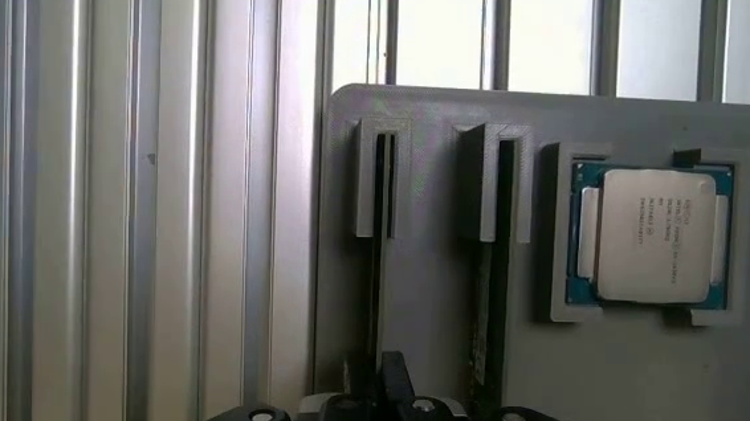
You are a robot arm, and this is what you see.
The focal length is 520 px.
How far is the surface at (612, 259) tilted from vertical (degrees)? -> 88
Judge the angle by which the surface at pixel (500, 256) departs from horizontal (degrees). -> 83
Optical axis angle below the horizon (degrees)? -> 82
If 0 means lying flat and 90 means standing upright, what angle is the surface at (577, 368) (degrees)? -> 1
